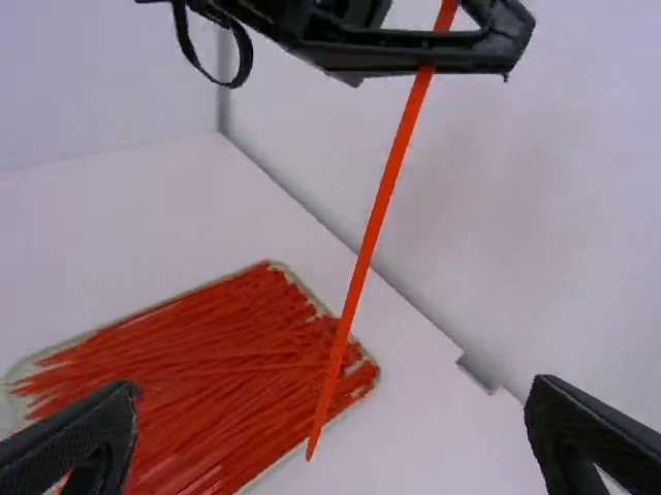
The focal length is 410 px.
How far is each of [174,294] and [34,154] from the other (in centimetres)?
40.2

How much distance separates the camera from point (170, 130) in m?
0.854

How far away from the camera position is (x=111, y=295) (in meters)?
0.548

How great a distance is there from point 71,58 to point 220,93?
29.4cm

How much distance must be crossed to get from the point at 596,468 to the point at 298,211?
0.713 meters

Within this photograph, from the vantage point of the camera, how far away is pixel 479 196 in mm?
535

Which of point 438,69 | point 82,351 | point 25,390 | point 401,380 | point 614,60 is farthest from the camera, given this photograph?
point 401,380

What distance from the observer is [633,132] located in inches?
15.45

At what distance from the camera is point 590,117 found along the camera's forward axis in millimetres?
415

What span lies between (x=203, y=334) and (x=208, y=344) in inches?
0.67

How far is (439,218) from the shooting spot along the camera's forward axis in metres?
0.593

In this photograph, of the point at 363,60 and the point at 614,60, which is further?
the point at 614,60

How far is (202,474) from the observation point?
1.323 ft

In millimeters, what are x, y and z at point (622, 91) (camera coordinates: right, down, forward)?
(282, -157, 389)

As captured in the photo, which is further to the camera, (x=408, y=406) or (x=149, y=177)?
(x=149, y=177)

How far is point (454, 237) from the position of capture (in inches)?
22.99

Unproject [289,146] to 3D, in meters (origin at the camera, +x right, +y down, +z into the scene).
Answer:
(-0.083, -0.208, 0.799)
